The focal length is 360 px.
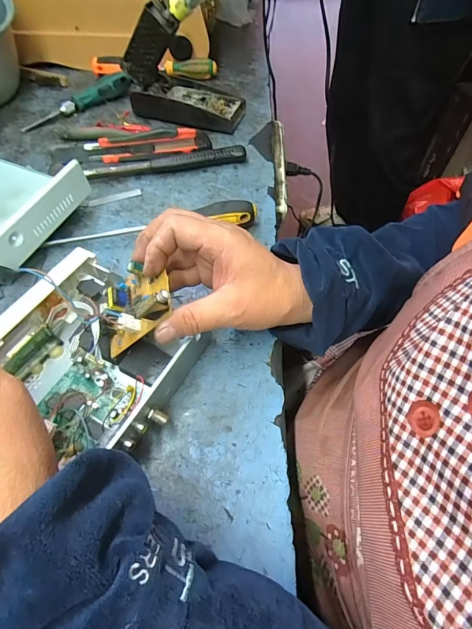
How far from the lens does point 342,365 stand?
0.385 m

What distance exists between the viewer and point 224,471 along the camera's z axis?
0.280 m

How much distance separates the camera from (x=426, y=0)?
0.848 metres

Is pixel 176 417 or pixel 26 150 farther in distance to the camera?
pixel 26 150

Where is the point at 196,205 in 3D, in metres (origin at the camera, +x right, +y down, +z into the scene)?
(-0.049, -0.136, 0.452)

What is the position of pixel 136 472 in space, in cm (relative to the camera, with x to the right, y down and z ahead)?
(-5.2, 8.3, 19.0)

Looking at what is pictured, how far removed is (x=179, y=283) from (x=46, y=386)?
0.482 feet

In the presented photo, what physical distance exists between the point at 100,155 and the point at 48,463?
0.408 meters

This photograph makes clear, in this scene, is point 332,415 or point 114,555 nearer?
point 114,555

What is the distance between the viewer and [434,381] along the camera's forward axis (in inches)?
6.82

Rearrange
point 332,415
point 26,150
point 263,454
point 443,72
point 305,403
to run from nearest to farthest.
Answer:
point 263,454 → point 332,415 → point 305,403 → point 26,150 → point 443,72

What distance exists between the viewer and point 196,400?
31.0 centimetres

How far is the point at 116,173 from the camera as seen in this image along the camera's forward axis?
463 mm

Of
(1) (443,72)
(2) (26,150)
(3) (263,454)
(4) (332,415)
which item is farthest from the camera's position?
(1) (443,72)

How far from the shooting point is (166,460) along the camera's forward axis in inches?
11.15

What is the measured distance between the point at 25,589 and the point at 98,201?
41.3 cm

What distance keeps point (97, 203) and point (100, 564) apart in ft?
1.324

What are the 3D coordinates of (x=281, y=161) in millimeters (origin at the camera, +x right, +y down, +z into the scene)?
(71, -235, 556)

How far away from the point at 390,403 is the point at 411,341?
0.043m

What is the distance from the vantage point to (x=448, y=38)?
43.45 inches

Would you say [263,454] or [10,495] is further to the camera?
[263,454]

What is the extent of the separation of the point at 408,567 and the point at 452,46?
1.504 metres

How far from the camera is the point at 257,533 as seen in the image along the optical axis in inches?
10.15
